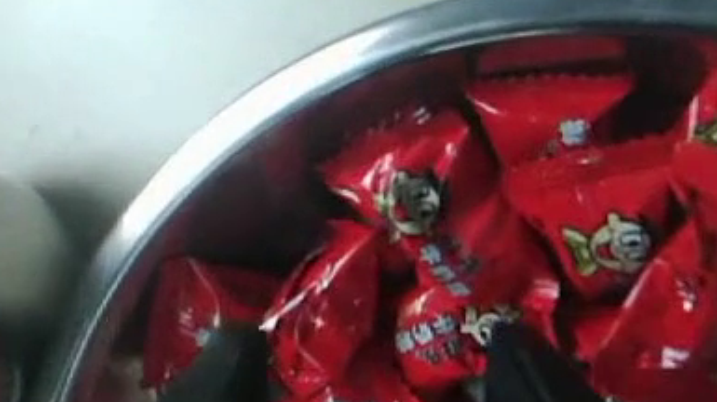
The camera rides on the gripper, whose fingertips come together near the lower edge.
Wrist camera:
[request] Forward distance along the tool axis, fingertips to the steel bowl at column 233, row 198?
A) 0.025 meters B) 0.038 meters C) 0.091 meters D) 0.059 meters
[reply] D
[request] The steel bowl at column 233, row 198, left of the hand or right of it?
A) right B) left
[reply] B
